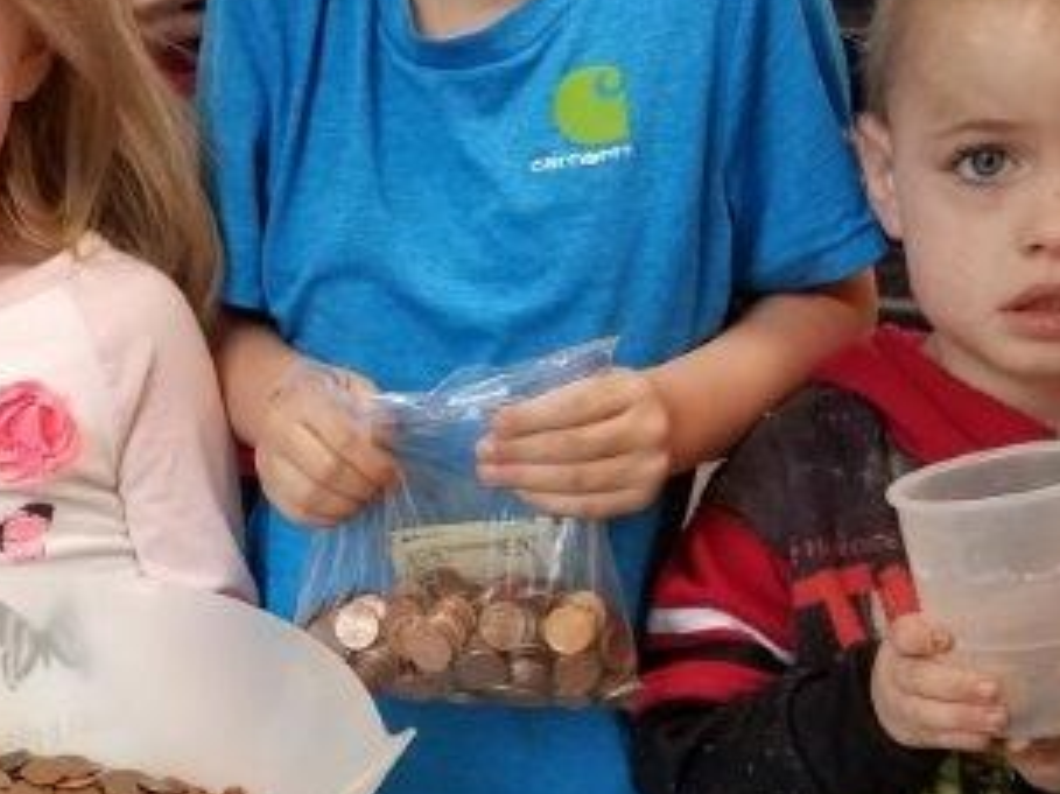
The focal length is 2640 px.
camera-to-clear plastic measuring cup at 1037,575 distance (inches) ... 37.8
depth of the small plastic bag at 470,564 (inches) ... 43.8
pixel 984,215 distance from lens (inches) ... 41.4
